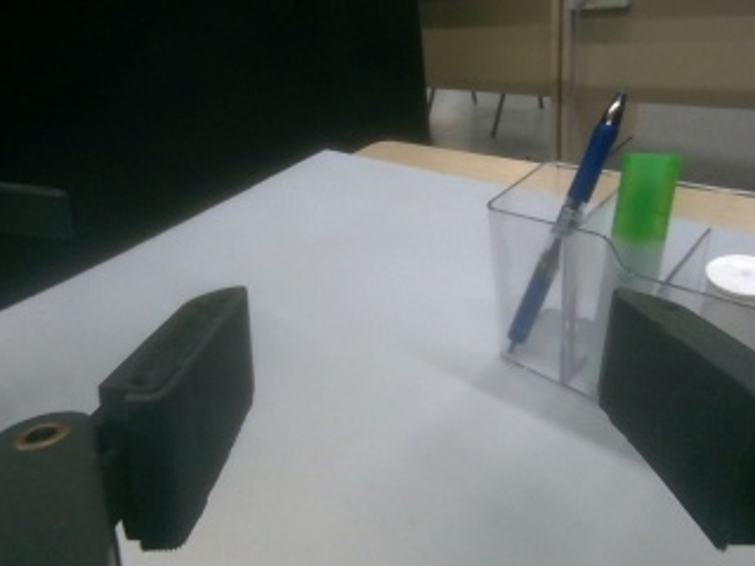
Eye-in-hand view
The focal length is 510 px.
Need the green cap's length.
Approximately 40 mm.
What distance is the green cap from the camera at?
Approximately 230 mm.
